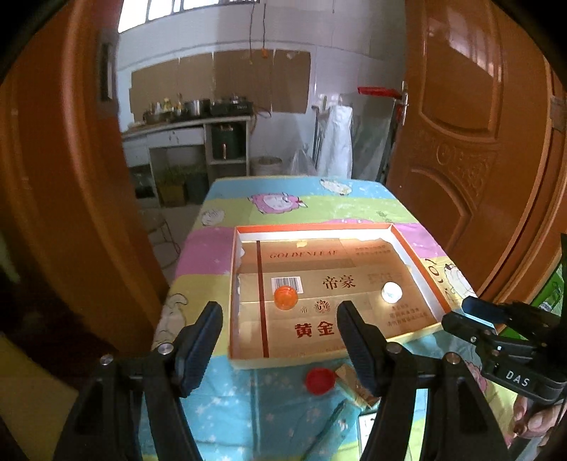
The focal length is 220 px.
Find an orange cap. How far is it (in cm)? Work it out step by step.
Location: (284, 296)
Endpoints: (285, 285), (285, 310)
Span in pixels = 310 - 285 = 25 px
Physical span ≈ 3.2 cm
Depth = focal length × physical span / span in pixels = 220 × 3.2 / 25 = 28.2 cm
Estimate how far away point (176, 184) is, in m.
1.624
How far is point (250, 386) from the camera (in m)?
0.192
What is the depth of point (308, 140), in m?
1.914
